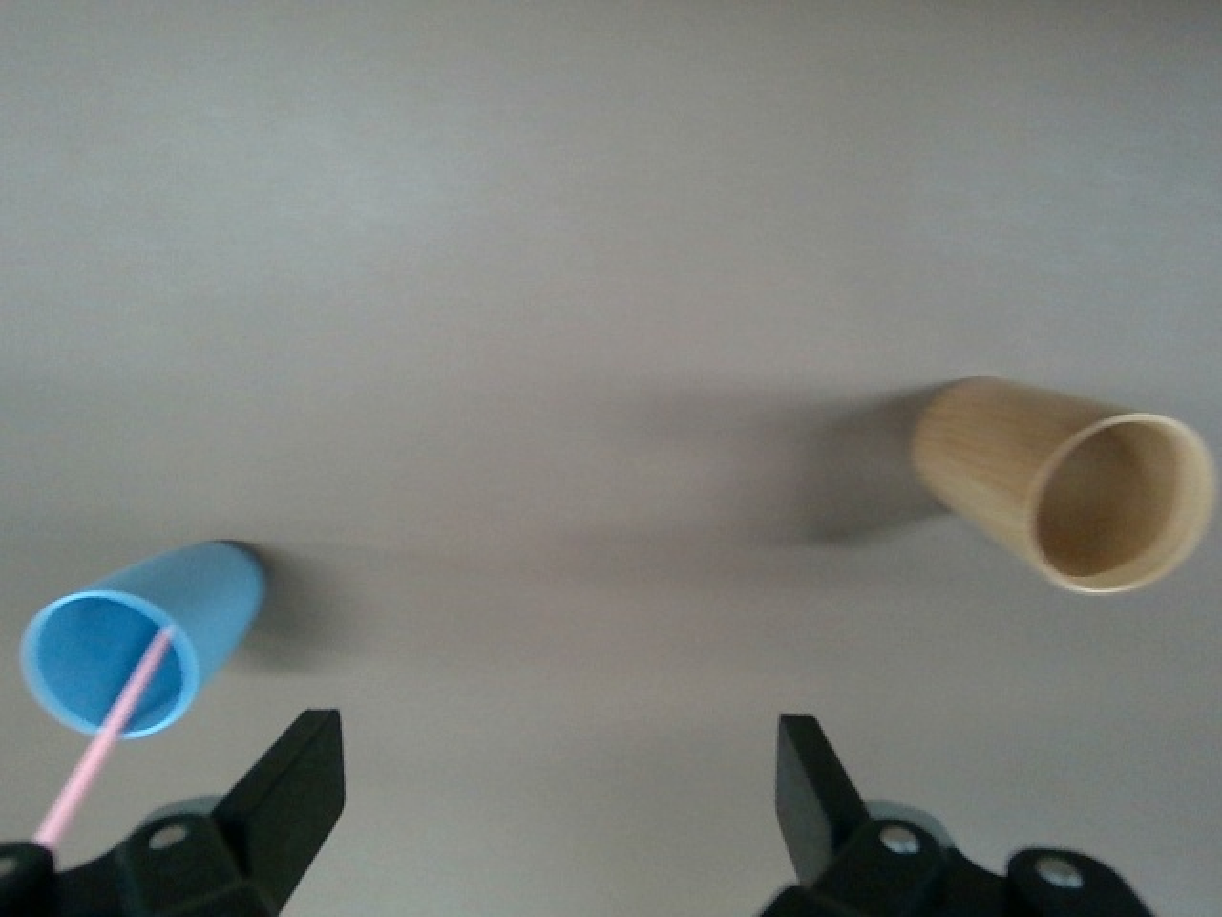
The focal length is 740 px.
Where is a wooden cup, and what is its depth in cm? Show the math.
Pixel: (1096, 491)
Edge pixels: (1040, 570), (1080, 397)
Apparent size = sqrt((1080 - 1040)^2 + (570 - 397)^2) = 178 px
Real size: about 8.3 cm
Depth = focal length * real size / apparent size = 740 * 8.3 / 178 = 34.5 cm
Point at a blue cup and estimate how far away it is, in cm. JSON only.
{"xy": [201, 591], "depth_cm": 38.6}
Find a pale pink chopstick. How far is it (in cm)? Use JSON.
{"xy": [52, 830], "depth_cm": 30.4}
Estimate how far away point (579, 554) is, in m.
0.453
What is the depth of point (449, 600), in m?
0.460
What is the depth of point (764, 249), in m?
0.411
